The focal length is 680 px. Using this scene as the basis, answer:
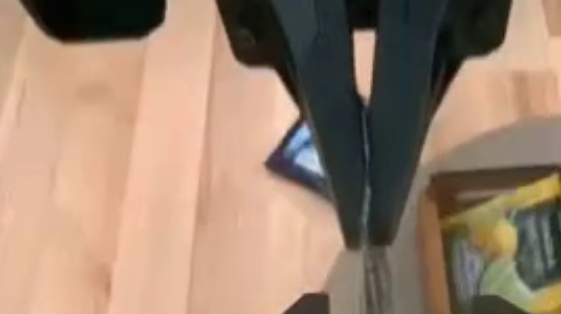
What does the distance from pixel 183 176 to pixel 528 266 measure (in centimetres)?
21.8

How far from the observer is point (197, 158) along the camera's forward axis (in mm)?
439

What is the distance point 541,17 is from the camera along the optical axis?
1.522 feet

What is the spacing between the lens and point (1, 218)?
434 millimetres

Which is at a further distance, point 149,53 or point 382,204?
point 149,53

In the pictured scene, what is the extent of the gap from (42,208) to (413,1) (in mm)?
351

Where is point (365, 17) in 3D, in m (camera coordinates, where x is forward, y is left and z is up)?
(0.180, -0.023, 0.036)

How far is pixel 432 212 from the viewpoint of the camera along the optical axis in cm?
34.5

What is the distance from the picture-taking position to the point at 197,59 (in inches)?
18.87

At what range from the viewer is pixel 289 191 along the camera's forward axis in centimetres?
41.8

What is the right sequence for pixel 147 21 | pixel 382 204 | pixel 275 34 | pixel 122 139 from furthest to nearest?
pixel 122 139 > pixel 147 21 > pixel 275 34 > pixel 382 204

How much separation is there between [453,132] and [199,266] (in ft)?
0.582

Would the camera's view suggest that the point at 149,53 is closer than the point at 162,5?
No

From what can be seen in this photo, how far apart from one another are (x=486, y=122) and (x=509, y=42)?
0.223ft

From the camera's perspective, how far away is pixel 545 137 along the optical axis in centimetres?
41.4

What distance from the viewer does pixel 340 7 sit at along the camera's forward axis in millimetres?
139

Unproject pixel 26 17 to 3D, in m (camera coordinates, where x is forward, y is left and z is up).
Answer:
(0.520, 0.183, 0.100)

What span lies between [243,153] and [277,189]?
3.4 centimetres

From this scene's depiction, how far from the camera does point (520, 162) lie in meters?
0.407

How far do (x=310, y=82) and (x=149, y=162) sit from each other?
1.053 feet

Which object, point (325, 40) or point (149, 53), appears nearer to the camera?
point (325, 40)

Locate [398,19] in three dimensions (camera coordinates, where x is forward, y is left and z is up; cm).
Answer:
(13.4, -2.3, 2.7)

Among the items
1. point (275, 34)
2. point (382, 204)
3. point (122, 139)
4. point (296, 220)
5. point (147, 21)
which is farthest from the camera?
point (122, 139)
